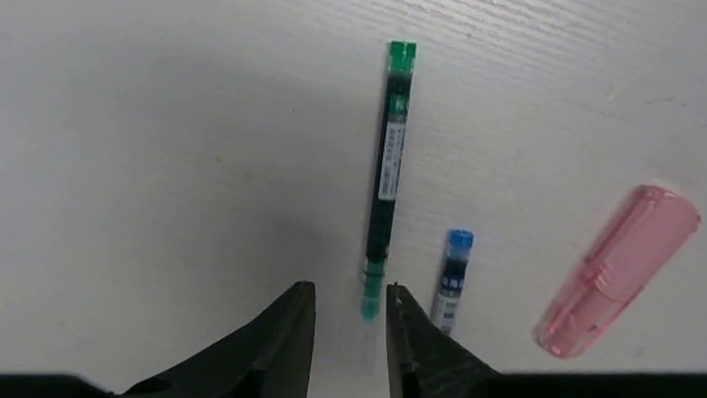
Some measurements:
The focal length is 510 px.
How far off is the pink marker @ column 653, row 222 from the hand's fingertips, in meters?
about 0.137 m

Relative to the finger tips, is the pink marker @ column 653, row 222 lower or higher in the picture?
higher

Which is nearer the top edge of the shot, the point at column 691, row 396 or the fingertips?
the fingertips

